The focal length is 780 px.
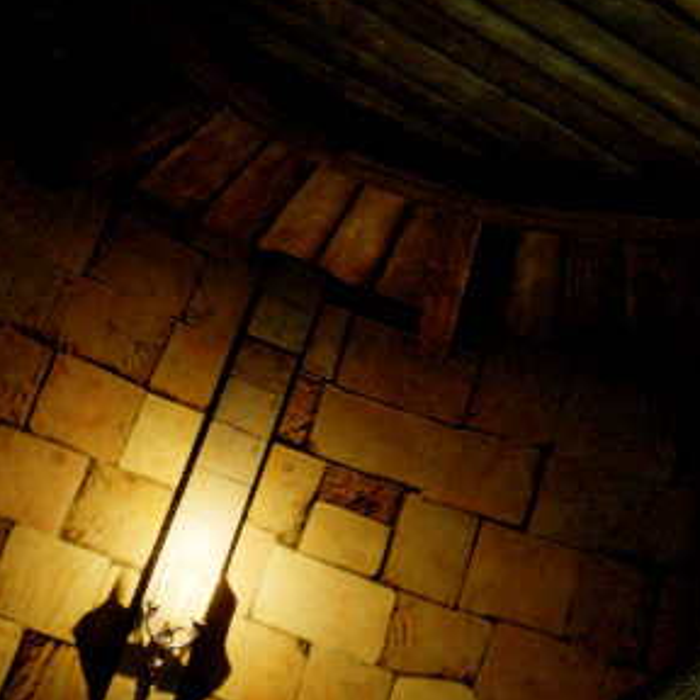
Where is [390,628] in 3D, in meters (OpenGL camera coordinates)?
(0.25, -2.03, -5.87)

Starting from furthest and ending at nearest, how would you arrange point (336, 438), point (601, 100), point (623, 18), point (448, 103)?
point (336, 438), point (448, 103), point (601, 100), point (623, 18)

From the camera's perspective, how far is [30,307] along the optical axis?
17.9 feet

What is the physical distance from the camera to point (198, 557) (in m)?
5.68

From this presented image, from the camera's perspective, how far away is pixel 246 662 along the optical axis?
5.71 metres

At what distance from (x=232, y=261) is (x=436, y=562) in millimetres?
2824

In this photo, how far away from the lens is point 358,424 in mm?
6313

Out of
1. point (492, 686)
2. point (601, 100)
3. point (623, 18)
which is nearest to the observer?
point (623, 18)

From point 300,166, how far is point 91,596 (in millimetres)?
3423

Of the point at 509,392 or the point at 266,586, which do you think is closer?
the point at 266,586

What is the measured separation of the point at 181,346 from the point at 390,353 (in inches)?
67.1

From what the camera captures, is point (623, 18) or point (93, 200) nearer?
point (623, 18)

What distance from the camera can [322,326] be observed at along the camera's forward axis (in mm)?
6462

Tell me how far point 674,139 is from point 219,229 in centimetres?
377

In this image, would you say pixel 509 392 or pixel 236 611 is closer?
pixel 236 611

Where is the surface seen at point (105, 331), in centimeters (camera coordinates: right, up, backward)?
(-190, 14, -580)

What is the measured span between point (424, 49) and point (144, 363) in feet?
11.6

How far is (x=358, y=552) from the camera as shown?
6025 mm

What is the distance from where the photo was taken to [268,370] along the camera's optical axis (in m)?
6.13

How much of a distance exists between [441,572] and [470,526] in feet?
1.33

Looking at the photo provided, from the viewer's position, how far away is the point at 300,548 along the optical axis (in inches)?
236

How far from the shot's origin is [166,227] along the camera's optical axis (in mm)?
6150

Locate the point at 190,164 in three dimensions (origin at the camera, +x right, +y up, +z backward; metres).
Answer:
(-1.15, 1.33, -5.40)
